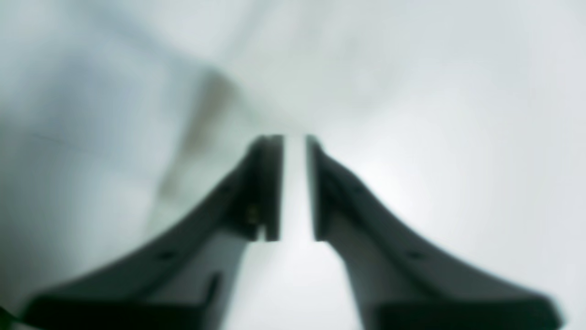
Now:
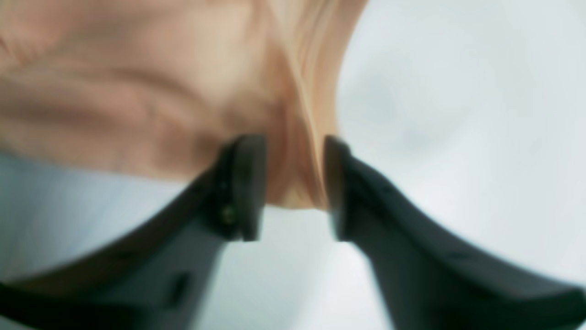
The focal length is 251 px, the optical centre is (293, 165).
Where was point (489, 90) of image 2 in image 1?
[477, 150]
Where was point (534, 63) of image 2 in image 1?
[516, 126]
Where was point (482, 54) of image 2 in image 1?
[472, 120]
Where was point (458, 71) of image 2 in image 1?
[450, 134]
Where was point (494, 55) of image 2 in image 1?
[482, 120]
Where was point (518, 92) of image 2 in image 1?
[501, 151]
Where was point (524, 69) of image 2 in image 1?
[507, 131]
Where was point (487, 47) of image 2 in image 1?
[476, 113]
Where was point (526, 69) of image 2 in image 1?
[509, 131]
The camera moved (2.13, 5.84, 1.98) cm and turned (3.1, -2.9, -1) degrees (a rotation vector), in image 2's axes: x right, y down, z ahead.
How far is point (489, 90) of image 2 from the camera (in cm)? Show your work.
In image 1: (477, 150)
Lens distortion: small
Corrected for the turn = (477, 150) rotated by (-3.1, 2.9, 1) degrees = (497, 167)
Parallax in y = 167 - 90 = 77 px
Pixels from centre = 167 - 165 = 2 px
Depth = (focal length * move down - pixels from centre * move ahead) / parallax = (251 * 5.84 - 2 * 1.98) / 77 = (1465.84 - 3.96) / 77 = 1461.88 / 77 = 19.0 cm
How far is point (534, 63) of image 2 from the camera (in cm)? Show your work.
In image 1: (516, 126)
Lens distortion: small
Corrected for the turn = (516, 126) rotated by (-3.1, 2.9, 1) degrees = (539, 142)
Parallax in y = 142 - 63 = 79 px
Pixels from centre = 142 - 165 = -23 px
Depth = (focal length * move down - pixels from centre * move ahead) / parallax = (251 * 5.84 - (-23) * 1.98) / 79 = (1465.84 - (-45.54)) / 79 = 1511.38 / 79 = 19.1 cm
